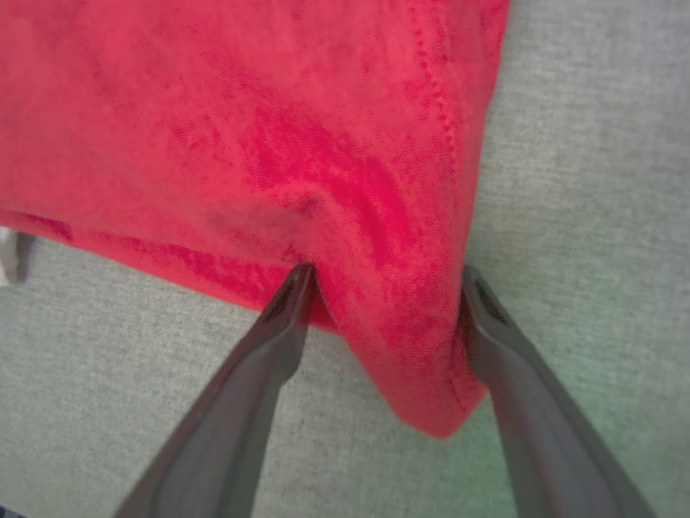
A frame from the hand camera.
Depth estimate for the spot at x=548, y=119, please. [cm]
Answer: roughly 10.1 cm
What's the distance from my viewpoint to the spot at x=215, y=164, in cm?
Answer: roughly 10.9 cm
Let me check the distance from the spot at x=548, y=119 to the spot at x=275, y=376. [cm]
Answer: roughly 10.5 cm
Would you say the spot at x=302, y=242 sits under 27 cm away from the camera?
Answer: yes
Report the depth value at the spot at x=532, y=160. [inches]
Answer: roughly 4.0 in
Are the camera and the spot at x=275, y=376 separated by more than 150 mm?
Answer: no
